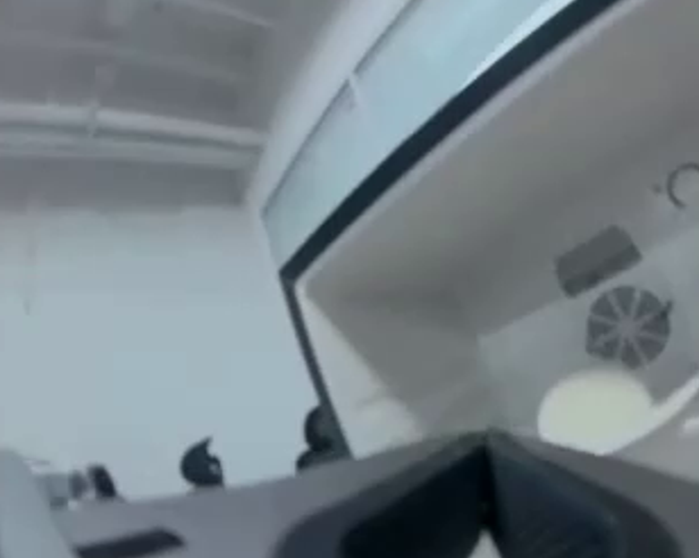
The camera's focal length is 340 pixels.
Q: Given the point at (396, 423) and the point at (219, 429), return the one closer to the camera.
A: Should be the point at (396, 423).
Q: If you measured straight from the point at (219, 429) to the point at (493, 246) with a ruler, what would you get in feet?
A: Straight line: 5.4 feet.
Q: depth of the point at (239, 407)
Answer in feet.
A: 5.5 feet or so.
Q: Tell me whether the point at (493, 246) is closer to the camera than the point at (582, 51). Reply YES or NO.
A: NO
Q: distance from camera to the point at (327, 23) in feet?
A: About 5.1 feet from the camera.
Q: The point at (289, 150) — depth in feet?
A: Looks like 6.1 feet.
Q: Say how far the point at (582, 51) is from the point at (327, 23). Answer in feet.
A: Straight line: 6.2 feet.
